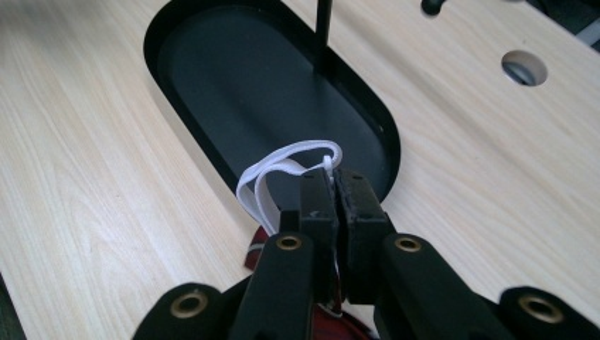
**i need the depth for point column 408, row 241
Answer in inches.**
around 2.8 in

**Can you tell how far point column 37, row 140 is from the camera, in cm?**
around 29.2 cm

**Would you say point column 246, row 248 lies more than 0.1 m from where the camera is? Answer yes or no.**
yes

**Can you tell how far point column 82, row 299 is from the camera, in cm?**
around 24.1 cm

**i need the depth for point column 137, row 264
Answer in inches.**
around 9.9 in

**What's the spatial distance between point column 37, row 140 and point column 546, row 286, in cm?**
around 47.1 cm

